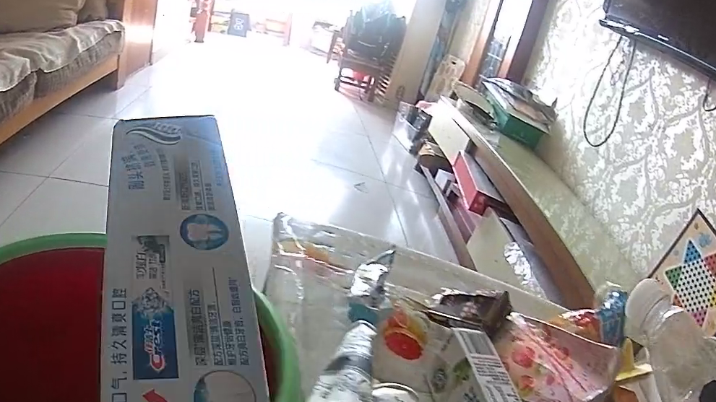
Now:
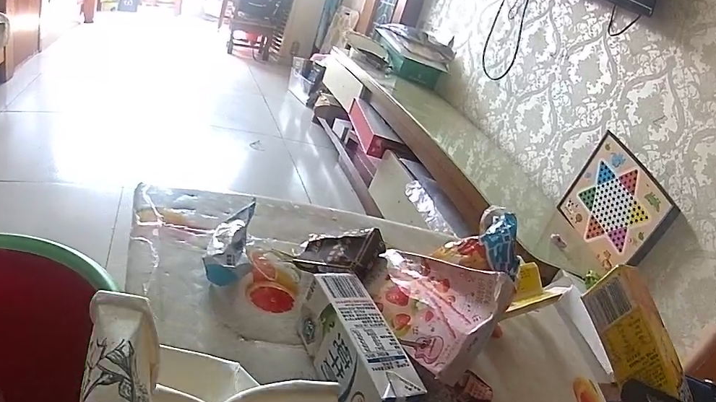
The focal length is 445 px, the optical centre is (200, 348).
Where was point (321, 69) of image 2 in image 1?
[426, 117]
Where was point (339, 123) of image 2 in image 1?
[442, 174]
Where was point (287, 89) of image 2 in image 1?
[392, 134]
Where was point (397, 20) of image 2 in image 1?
[502, 75]
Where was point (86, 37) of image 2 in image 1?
[196, 56]
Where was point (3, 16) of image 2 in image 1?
[120, 25]
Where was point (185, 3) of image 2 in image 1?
[294, 34]
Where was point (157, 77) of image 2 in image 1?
[267, 106]
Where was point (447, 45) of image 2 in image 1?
[550, 106]
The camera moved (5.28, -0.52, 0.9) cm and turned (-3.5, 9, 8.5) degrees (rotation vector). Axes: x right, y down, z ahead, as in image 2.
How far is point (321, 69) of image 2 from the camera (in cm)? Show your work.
In image 1: (426, 117)
Lens distortion: too large to triangulate
Depth ≈ 187.5 cm
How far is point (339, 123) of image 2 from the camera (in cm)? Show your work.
In image 1: (442, 174)
Lens distortion: too large to triangulate
Depth ≈ 158.4 cm
